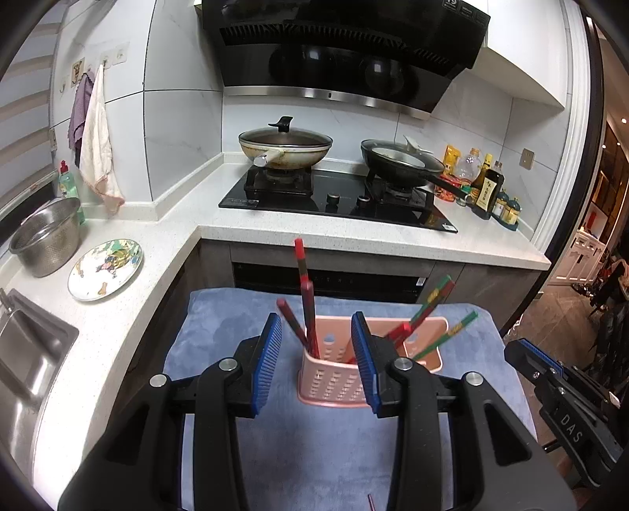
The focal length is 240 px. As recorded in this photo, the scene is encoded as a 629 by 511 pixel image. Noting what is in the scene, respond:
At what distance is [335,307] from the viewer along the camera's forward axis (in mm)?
474

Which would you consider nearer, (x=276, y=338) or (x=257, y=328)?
(x=276, y=338)

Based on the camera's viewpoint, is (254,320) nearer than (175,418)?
No

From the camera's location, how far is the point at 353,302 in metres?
0.490

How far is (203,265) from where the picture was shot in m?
0.649

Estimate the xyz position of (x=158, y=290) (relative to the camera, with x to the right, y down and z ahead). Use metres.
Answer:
(-0.298, 0.068, 0.389)

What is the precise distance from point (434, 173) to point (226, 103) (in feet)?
2.929

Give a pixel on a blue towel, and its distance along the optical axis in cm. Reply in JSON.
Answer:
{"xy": [220, 342], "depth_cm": 37.3}

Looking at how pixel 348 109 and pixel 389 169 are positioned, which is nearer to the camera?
pixel 389 169

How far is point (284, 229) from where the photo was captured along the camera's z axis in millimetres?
584

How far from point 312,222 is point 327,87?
0.591 metres

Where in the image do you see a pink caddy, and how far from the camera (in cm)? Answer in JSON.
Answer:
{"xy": [333, 377], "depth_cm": 24.8}

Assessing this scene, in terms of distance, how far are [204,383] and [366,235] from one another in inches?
22.71

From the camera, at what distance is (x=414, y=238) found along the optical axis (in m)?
0.632

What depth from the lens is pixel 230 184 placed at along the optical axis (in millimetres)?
799

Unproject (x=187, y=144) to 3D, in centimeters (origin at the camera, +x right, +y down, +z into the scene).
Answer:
(-42.3, -36.7, 66.0)

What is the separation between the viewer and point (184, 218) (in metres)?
0.579

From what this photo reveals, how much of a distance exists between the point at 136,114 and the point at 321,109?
0.744 metres

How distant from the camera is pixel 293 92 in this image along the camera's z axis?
807mm
